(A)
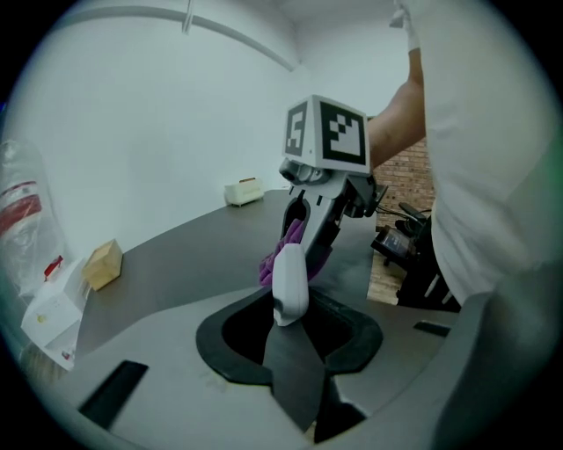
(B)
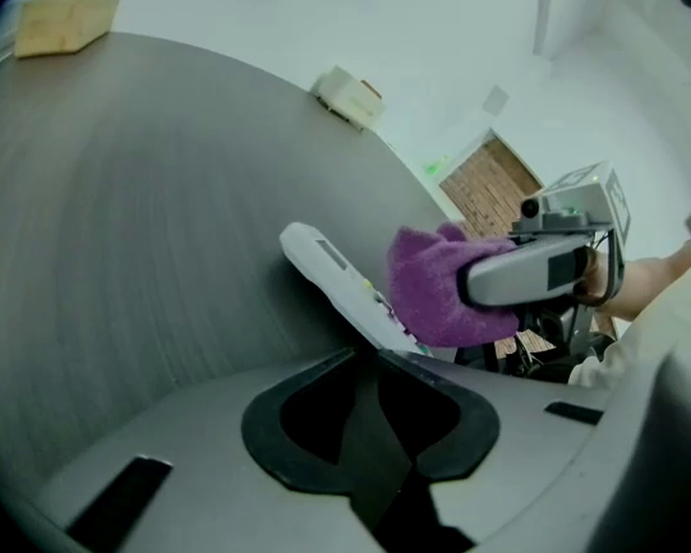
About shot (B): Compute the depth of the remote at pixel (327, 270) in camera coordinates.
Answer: 106 mm
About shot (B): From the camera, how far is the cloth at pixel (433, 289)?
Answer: 93 mm
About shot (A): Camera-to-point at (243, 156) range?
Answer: 840 mm
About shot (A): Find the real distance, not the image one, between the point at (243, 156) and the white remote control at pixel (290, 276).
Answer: 941 mm
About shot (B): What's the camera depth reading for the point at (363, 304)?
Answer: 107 mm
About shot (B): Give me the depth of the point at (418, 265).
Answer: 93 mm
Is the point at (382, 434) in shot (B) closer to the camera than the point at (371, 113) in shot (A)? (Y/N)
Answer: Y
